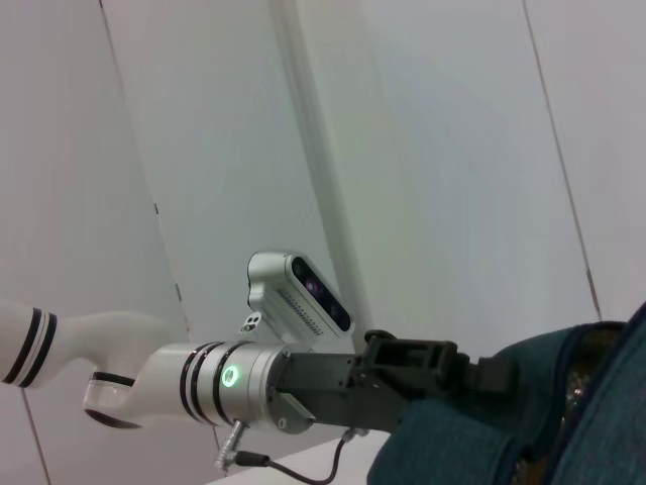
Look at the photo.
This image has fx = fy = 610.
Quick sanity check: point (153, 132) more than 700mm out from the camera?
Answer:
Yes.
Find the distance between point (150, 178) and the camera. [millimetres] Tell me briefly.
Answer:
Roughly 1432mm.
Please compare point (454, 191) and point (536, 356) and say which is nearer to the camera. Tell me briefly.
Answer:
The closer one is point (536, 356).
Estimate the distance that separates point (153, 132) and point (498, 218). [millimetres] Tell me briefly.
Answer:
The distance is about 931mm.
